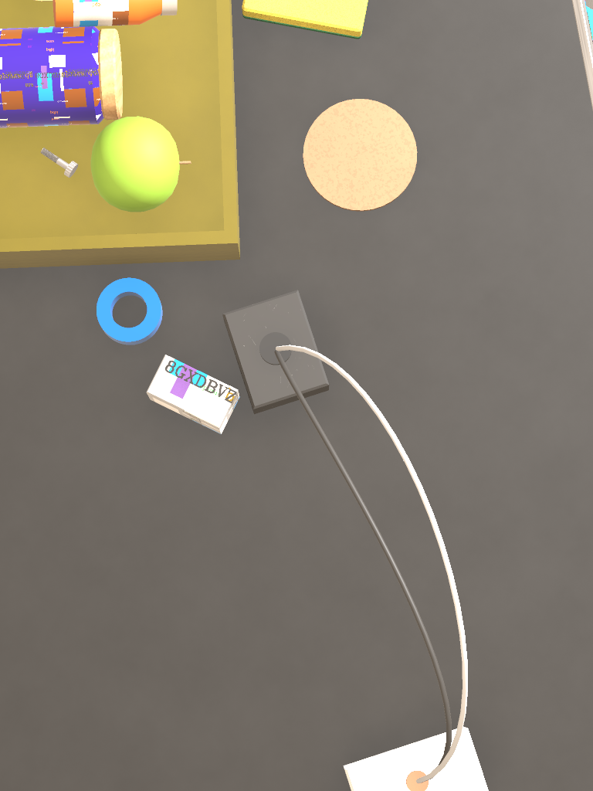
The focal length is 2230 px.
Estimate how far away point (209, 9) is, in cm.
199.6
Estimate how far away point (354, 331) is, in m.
1.962
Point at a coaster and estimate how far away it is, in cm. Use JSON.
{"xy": [360, 154], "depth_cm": 197.8}
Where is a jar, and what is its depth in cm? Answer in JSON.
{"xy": [59, 76], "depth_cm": 190.3}
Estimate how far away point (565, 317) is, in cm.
196.3
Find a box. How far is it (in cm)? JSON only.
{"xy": [193, 394], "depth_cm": 190.2}
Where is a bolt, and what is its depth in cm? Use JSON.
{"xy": [62, 163], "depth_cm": 196.8}
